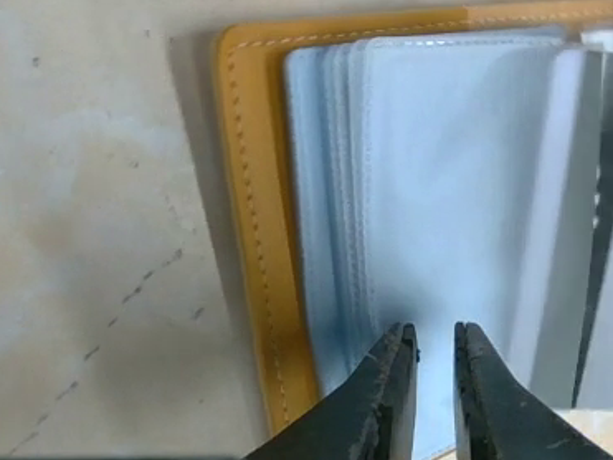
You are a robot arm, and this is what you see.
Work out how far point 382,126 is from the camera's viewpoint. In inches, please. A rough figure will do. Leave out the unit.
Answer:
5
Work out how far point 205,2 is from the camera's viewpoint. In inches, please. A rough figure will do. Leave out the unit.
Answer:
5
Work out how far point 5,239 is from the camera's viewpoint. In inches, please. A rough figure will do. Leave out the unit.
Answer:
5
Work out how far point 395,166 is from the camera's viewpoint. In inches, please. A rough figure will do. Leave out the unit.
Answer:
6
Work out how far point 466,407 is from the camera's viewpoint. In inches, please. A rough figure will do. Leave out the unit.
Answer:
4
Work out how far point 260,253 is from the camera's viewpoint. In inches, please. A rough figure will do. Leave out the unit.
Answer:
5
